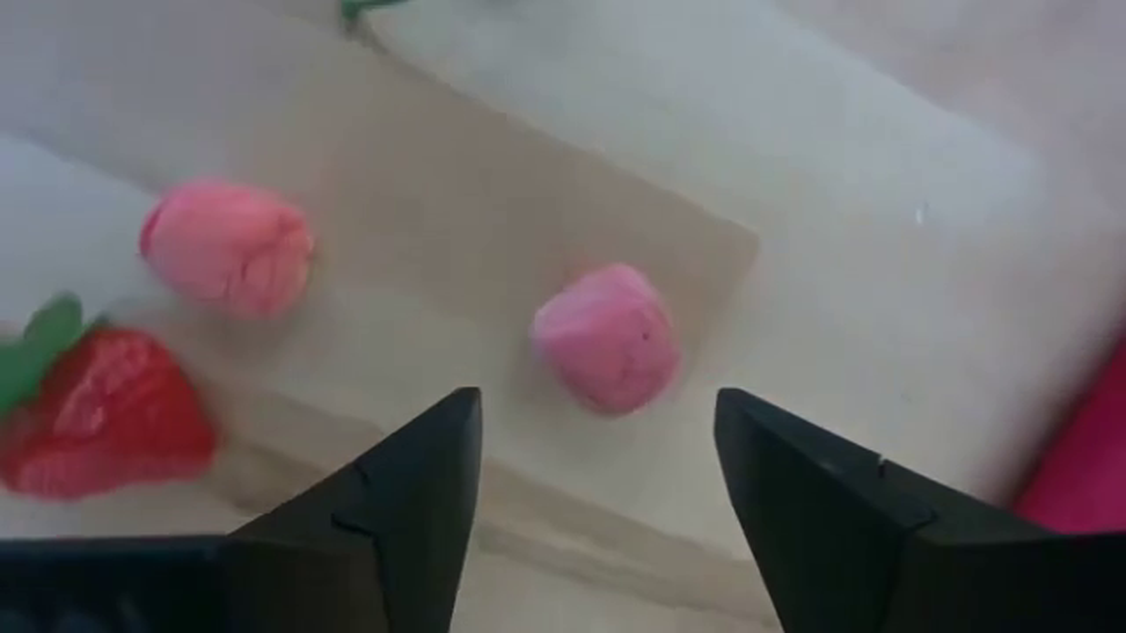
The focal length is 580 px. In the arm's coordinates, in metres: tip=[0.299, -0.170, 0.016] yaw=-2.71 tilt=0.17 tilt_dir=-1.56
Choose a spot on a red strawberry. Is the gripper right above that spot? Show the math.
Red strawberry: pixel (111, 429)
Going straight down, the gripper lands at: (596, 367)
Gap right in the picture ≈ -0.094 m
Gap up in the picture ≈ -0.003 m
Picture right, in the arm's axes = (cos(yaw), sin(yaw)) = (cos(-2.71), sin(-2.71)) = (-0.908, -0.418)
Picture up, in the arm's axes = (-sin(yaw), cos(yaw)) = (0.418, -0.908)
Move = gap right · picture right + gap up · picture up = -0.094 · (-0.908, -0.418) + (-0.003) · (0.418, -0.908) = (0.084, 0.042) m
New position = tip + move = (0.299, -0.170) + (0.084, 0.042) = (0.383, -0.128) m
Length of the move = √(0.084² + 0.042²) = 0.094 m
Lined up (within 0.02 m)? 0.094 ≥ 0.02, so no
